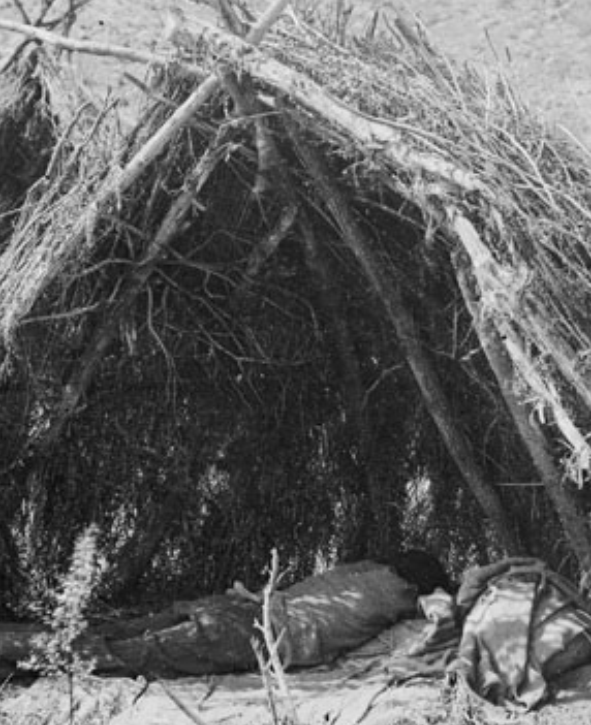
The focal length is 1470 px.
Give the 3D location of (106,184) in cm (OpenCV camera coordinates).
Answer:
(-75, -70, 582)

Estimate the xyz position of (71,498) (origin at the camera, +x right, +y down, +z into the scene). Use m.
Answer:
(-1.07, 0.65, 7.01)

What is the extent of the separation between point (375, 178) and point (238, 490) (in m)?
2.19

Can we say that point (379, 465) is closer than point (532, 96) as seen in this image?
No

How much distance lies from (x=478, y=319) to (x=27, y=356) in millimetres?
2057

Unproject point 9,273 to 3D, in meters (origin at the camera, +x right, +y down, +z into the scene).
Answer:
(-1.16, -0.36, 5.97)

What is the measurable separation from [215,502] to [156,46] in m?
2.38

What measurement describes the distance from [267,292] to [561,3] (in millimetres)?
24992

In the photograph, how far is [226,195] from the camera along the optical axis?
21.6ft

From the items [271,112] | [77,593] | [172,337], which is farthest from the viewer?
[172,337]

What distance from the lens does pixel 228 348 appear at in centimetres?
711

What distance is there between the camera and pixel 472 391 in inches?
268

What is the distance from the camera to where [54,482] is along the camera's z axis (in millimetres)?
6955

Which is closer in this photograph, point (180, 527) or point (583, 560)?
point (583, 560)

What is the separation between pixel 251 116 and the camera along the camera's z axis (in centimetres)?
564

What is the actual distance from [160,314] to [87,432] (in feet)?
2.29

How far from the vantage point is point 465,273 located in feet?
17.3

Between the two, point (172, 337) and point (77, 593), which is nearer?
point (77, 593)

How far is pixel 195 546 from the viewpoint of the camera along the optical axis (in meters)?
7.29

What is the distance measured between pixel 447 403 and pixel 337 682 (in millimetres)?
1480

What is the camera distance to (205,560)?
732 centimetres

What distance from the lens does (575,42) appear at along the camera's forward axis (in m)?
28.1

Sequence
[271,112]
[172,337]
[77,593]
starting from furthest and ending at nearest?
[172,337], [271,112], [77,593]
